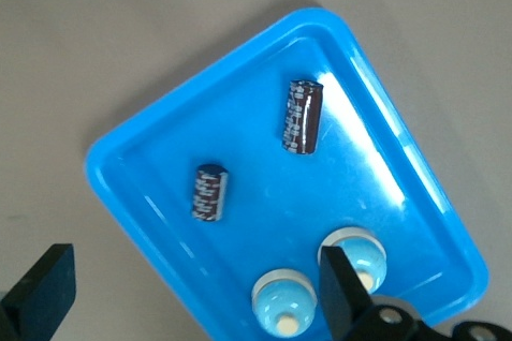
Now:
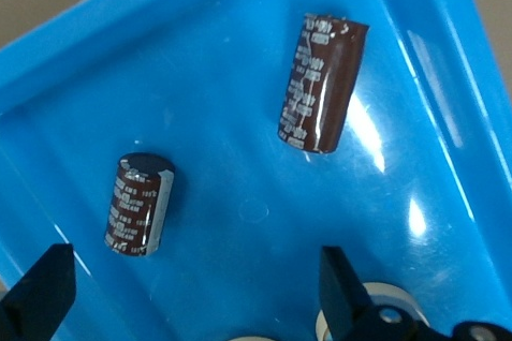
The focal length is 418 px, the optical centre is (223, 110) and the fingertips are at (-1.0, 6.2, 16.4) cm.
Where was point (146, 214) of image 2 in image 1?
[216, 197]
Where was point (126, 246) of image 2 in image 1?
[205, 216]
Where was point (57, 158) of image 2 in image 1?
[158, 171]
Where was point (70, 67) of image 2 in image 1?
[164, 121]
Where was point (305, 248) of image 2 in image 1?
[305, 210]
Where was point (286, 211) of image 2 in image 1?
[292, 190]
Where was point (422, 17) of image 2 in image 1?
[351, 80]
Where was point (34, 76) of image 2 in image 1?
[149, 129]
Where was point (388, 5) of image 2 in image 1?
[334, 71]
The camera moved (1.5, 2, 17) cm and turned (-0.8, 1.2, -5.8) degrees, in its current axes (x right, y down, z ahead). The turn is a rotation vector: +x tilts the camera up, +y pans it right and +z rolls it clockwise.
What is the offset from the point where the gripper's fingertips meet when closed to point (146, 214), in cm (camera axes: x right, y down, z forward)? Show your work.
In image 1: (216, 197)
Lens distortion: small
With the camera's turn undone = (216, 197) rotated by (0.8, -1.2, 5.8) degrees = (199, 189)
Shift in x = 199 − 146 = 53 px
Pixels from centre = 199 − 223 = -24 px
Depth = (focal length × move right − pixels from centre × move ahead) ÷ shift = (418 × 1.5 − (-24) × 17) ÷ 53 = (627 − (-408)) ÷ 53 = 1035 ÷ 53 = 19.5 cm
Right of the camera = (x − centre x) × depth ÷ focal length = (146 − 223) × 19.5 ÷ 418 = -3.6 cm
Down from the camera = (y − centre y) × depth ÷ focal length = (214 − 110) × 19.5 ÷ 418 = 4.9 cm
From the fingertips = (right, down, depth) − fingertips = (-3.6, 4.9, 19.5) − (-1.0, 6.2, 16.4) = (-2.6, -1.3, 3.1) cm
Is that point where the fingertips would close? no
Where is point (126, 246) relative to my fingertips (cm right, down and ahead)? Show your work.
In image 1: (205, 216)
Lens distortion: small
With the camera's turn undone = (205, 216) rotated by (0.8, -1.2, 5.8) degrees = (186, 207)
Shift in x = 186 − 126 = 60 px
Pixels from centre = 186 − 223 = -37 px
Depth = (focal length × move right − pixels from centre × move ahead) ÷ shift = (418 × 1.5 − (-37) × 17) ÷ 60 = (627 − (-629)) ÷ 60 = 1256 ÷ 60 = 20.9 cm
Right of the camera = (x − centre x) × depth ÷ focal length = (126 − 223) × 20.9 ÷ 418 = -4.8 cm
Down from the camera = (y − centre y) × depth ÷ focal length = (246 − 110) × 20.9 ÷ 418 = 6.8 cm
From the fingertips = (right, down, depth) − fingertips = (-4.8, 6.8, 20.9) − (-1.0, 6.2, 16.4) = (-3.8, 0.6, 4.5) cm
Is that point where the fingertips would close? no
